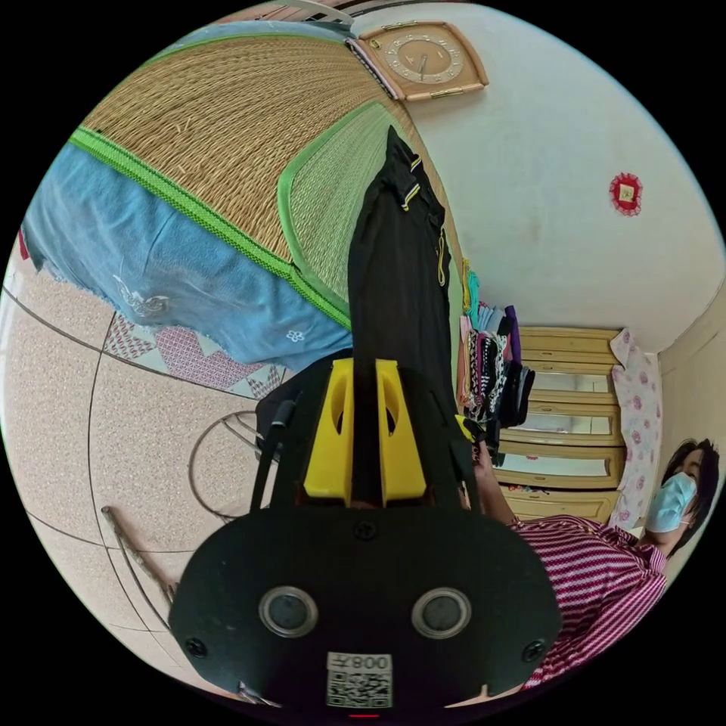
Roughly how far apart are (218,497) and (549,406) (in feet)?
6.04

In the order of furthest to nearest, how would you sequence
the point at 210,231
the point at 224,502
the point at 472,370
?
the point at 472,370 → the point at 224,502 → the point at 210,231

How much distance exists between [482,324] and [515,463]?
38.47 inches

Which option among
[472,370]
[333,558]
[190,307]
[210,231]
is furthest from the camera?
[472,370]

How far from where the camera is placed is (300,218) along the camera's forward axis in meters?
0.13

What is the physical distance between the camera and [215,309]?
0.17m

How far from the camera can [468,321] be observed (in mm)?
829

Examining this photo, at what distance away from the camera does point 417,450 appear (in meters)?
0.07

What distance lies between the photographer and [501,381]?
27.12 inches

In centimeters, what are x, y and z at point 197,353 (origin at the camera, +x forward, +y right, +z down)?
(41.3, -39.9, -3.9)

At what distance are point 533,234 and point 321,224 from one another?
108.7cm

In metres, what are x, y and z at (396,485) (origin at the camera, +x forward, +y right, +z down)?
(0.063, 0.011, 0.037)

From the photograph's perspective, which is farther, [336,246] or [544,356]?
[544,356]

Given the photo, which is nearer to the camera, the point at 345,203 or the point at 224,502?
the point at 345,203

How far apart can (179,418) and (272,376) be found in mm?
294

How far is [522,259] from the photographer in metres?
0.84

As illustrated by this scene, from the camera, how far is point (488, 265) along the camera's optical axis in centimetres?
97.6

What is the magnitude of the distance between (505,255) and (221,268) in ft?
4.04

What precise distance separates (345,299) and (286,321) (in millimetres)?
57

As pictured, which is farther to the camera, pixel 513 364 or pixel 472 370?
pixel 513 364

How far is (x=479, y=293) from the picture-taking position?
3.951 feet

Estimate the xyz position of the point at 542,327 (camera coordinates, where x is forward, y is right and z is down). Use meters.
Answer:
(1.264, 1.368, -0.321)

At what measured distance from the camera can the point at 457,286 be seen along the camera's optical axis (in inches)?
31.97
